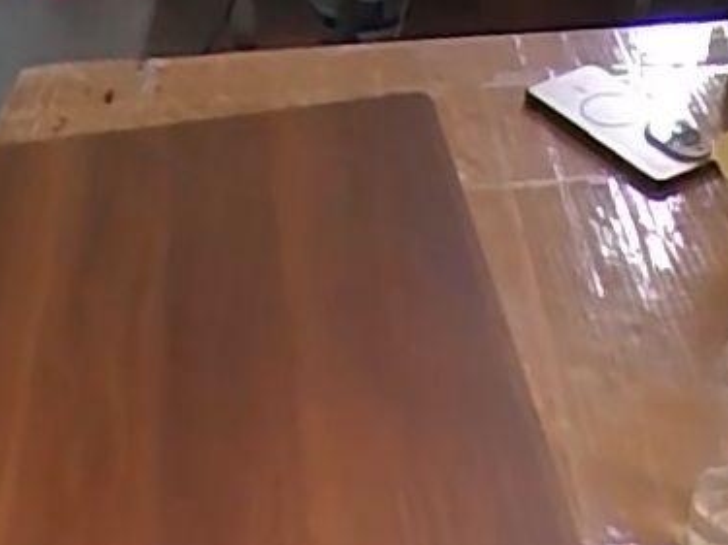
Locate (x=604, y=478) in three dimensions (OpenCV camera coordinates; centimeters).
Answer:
(13.6, 11.6, 62.9)

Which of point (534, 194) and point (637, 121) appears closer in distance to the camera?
point (534, 194)

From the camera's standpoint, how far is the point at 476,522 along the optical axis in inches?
23.30

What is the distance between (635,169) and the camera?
2.840 feet

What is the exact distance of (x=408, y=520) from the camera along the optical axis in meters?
0.598

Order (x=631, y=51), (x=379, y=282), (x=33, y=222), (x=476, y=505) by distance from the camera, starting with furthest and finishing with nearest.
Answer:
1. (x=631, y=51)
2. (x=33, y=222)
3. (x=379, y=282)
4. (x=476, y=505)

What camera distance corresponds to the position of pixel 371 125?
0.869 meters

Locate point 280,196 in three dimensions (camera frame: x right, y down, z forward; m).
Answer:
(-0.060, -0.055, 0.805)

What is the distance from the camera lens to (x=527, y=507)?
0.592m

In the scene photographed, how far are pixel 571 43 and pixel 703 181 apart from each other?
0.241m

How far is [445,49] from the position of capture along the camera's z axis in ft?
3.303

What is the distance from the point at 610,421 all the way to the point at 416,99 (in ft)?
1.188

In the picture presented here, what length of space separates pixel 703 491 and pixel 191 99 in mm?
562

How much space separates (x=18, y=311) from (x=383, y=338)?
0.254 metres

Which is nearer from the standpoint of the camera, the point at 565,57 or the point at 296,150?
the point at 296,150

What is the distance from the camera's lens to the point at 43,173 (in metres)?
0.882

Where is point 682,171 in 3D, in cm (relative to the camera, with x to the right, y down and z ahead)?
(24.6, -7.8, 84.8)

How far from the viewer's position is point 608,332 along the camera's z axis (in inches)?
28.73

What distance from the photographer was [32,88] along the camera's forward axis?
99.7cm

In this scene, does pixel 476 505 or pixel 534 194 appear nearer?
pixel 476 505

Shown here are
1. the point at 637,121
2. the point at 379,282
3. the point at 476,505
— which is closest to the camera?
the point at 476,505

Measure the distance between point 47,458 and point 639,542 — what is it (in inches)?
13.18

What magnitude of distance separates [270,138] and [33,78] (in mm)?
277
